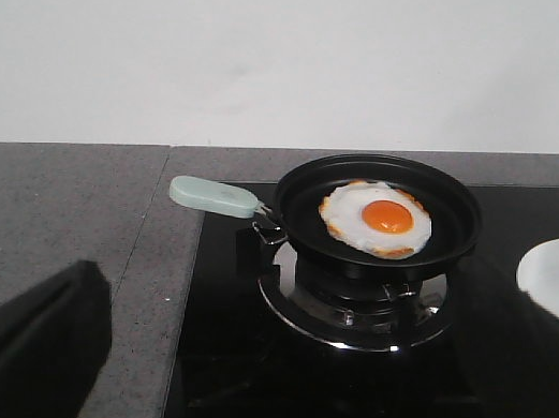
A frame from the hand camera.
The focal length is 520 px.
- From the burner at <344, 313> to the frying pan at <450, 203>: what is the 3D move in camera-relative left/right, up/down and forward/back? Give it in cm.
= 9 right, 9 up and 4 forward
- Which side of the image would the light green handle move toward on its way to the burner, the left or the right?
= right
- To end up at the light green handle, should the egg be nudged left or right?
= left
- The burner doesn't move. Which direction in the frame, up or down, does the light green handle have to travel to reach it?
= down
- Quick one: in the image, is the egg down or up from the burner?
= up
